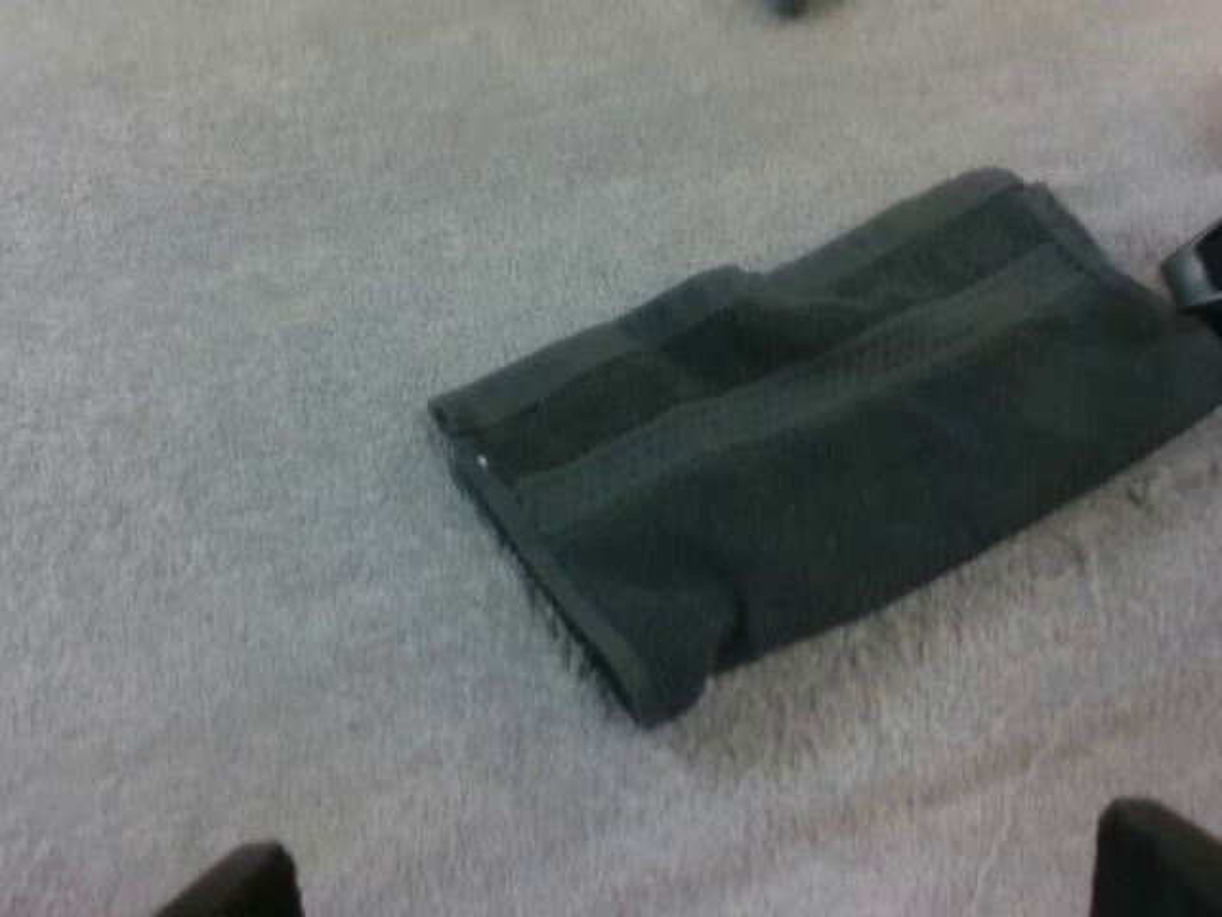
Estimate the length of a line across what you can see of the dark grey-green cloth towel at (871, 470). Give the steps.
Real size ≈ 13.3 cm
Edges: (768, 273), (929, 579)
Size in pixels = sqrt((929 - 768)^2 + (579 - 273)^2) = 346 px
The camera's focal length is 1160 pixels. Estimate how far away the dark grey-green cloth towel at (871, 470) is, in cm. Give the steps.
Distance = focal length * real size / size in pixels = 1160 * 13.3 / 346 = 44.6 cm
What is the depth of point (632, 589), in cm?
38.6
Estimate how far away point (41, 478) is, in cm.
37.9
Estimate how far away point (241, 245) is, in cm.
42.5
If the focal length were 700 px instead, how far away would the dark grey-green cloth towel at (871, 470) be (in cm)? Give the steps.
Distance = focal length * real size / size in pixels = 700 * 13.3 / 346 = 26.9 cm
